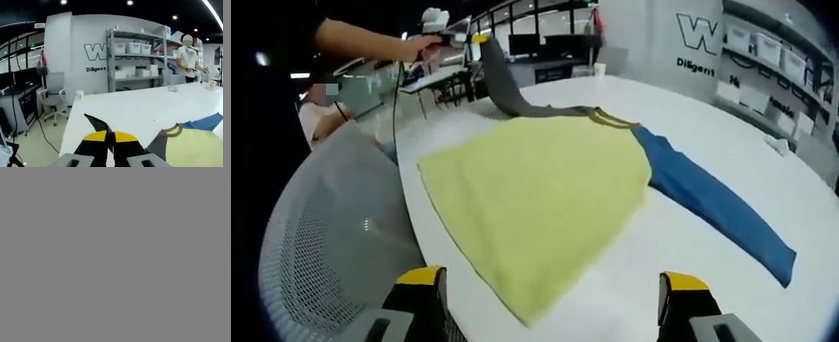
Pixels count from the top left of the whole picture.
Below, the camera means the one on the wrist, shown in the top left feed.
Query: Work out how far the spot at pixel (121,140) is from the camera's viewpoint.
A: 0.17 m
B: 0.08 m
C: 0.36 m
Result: B
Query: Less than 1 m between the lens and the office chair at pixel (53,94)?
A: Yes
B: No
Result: B
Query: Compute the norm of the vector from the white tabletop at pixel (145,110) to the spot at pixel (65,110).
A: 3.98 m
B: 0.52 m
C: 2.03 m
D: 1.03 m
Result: C
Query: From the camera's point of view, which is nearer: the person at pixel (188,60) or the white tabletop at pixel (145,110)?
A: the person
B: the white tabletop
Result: B
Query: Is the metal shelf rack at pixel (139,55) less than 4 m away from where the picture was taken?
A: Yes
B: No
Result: A
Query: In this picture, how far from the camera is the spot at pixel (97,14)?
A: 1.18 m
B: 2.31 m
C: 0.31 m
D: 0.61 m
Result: B
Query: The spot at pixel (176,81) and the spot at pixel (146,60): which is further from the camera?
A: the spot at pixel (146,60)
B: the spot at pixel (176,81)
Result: A
